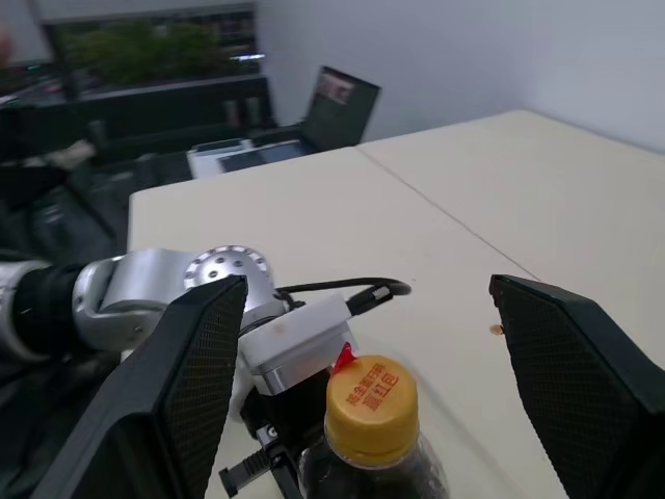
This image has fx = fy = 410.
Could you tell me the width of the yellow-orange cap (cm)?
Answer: I'd put it at 2.7 centimeters.
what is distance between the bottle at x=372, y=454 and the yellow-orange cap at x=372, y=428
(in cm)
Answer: They're about 1.0 centimeters apart.
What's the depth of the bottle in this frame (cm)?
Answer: Around 12.1 centimeters.
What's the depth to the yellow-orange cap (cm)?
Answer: About 11.7 centimeters.
